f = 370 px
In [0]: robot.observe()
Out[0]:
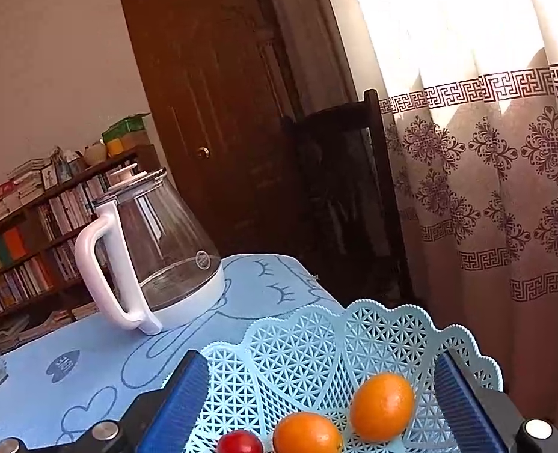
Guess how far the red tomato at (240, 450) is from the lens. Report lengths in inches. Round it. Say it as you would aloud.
eight inches
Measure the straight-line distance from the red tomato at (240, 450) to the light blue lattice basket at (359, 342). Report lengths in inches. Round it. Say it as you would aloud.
four inches
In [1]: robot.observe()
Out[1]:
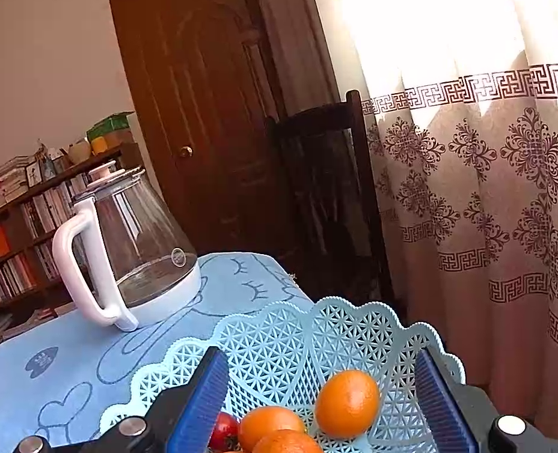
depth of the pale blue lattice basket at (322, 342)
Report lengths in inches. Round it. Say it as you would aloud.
ten inches
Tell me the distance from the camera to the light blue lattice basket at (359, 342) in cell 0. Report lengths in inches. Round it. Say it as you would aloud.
ten inches
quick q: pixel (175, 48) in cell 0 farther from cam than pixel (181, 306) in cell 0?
yes
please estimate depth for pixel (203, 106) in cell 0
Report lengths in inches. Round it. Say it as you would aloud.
seventy-seven inches
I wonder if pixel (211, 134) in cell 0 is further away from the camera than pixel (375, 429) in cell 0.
yes
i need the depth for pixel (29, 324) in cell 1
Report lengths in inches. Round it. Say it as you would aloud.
seventy-six inches
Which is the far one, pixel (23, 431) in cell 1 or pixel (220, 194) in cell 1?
pixel (220, 194) in cell 1
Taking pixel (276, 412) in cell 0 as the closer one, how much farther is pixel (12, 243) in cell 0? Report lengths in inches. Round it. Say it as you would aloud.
sixty-five inches
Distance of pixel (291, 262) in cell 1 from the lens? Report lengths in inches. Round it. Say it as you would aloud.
eighty-three inches
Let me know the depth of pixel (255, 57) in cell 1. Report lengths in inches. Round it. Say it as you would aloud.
seventy-five inches
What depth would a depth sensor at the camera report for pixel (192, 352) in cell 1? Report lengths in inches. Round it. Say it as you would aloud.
ten inches
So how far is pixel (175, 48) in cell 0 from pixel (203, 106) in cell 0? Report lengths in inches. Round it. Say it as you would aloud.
fifteen inches
